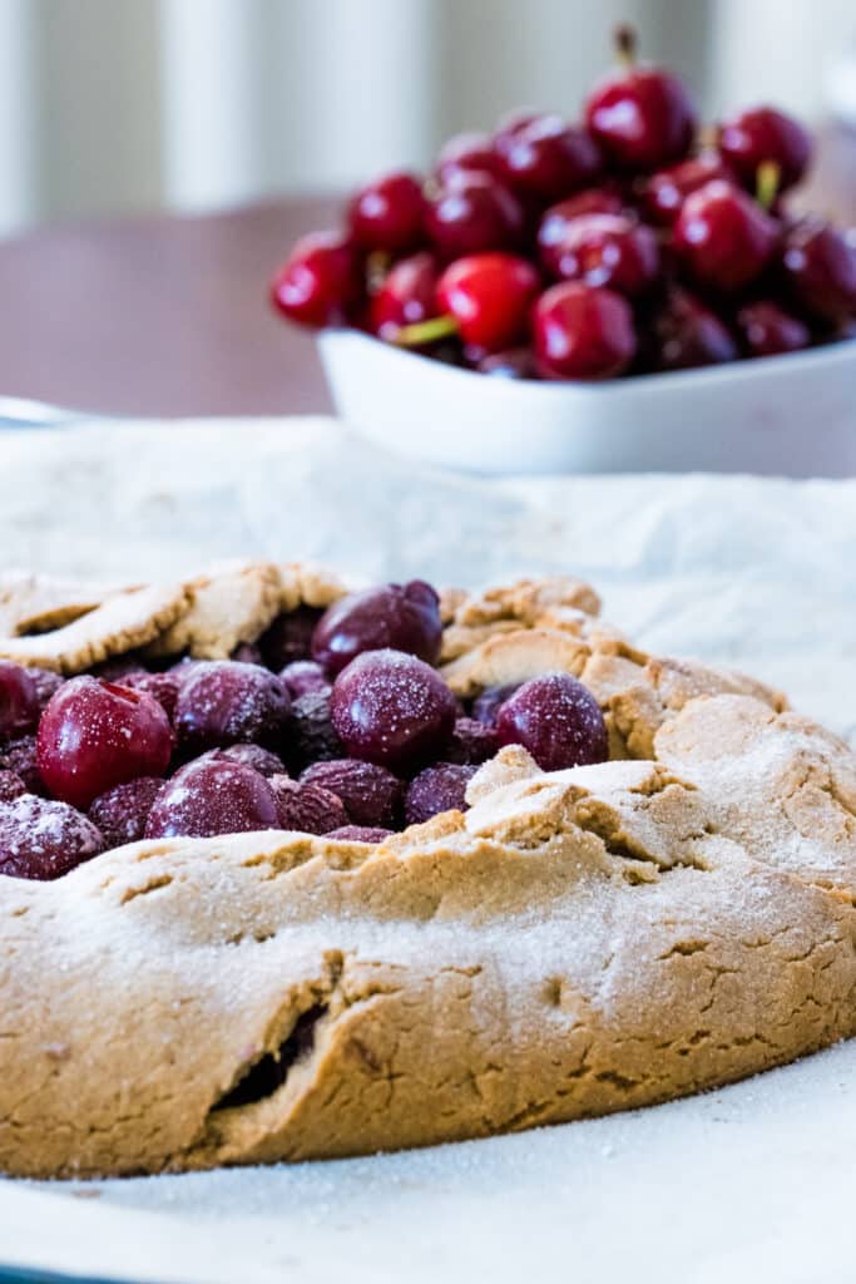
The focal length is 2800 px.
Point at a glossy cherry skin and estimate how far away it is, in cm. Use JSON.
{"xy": [100, 739], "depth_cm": 44.2}
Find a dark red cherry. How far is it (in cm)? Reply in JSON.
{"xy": [641, 114], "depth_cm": 63.7}
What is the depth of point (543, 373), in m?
0.599
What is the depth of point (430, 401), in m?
0.612
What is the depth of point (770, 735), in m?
0.475
